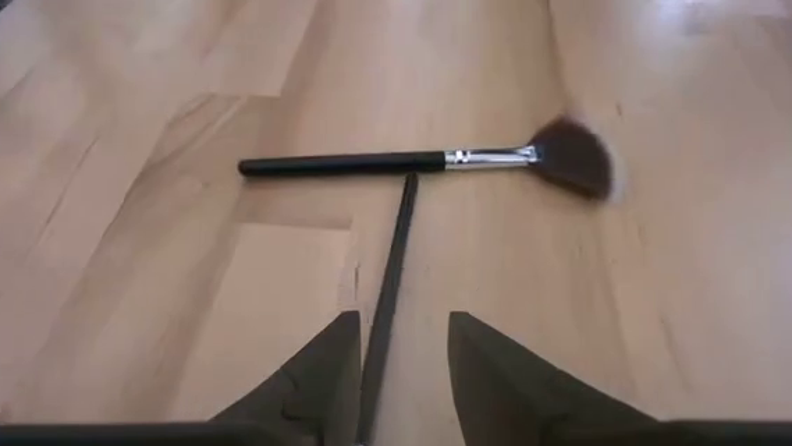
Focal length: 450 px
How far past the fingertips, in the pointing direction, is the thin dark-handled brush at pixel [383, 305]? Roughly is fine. 4 centimeters
